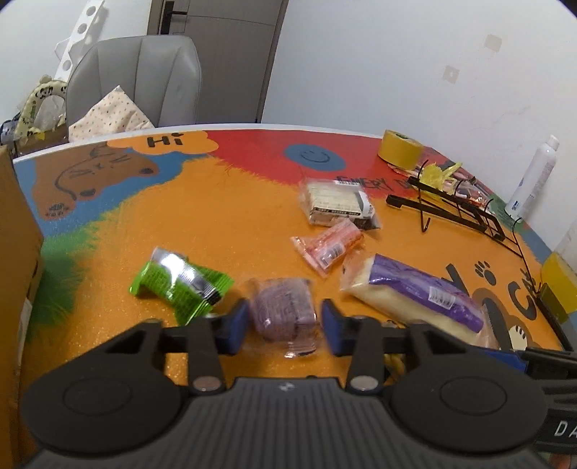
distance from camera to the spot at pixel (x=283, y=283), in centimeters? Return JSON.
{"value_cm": 15.3}

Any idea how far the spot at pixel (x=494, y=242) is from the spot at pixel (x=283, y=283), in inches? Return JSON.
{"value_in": 15.4}

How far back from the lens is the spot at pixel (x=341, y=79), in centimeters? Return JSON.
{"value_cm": 107.8}

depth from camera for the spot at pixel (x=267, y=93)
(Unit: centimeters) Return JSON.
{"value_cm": 174.0}

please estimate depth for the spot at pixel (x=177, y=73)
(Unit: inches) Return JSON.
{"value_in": 27.3}

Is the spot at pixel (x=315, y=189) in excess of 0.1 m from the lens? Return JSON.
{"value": true}

